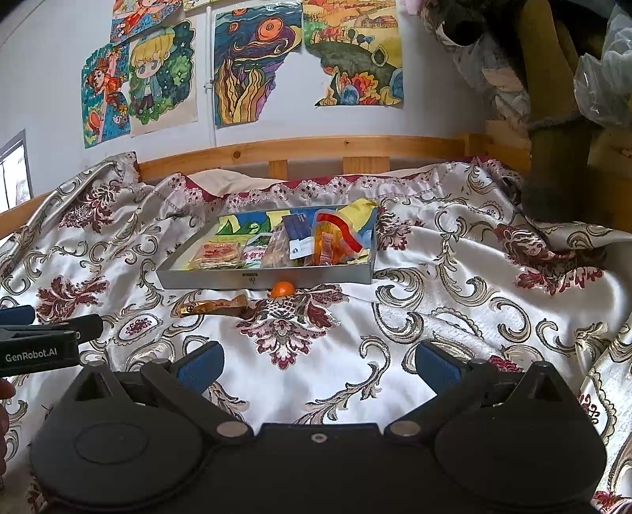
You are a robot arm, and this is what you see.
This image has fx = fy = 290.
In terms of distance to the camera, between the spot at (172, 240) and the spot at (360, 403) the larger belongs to the spot at (172, 240).
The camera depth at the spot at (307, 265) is 40 cm.
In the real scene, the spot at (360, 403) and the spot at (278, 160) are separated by 64 cm, point to point.
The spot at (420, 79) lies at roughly 64 cm from the camera.
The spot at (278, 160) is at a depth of 72 cm.
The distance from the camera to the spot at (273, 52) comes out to 64 cm.
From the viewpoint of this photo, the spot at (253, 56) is 64 cm away.
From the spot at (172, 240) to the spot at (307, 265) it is 37 cm.
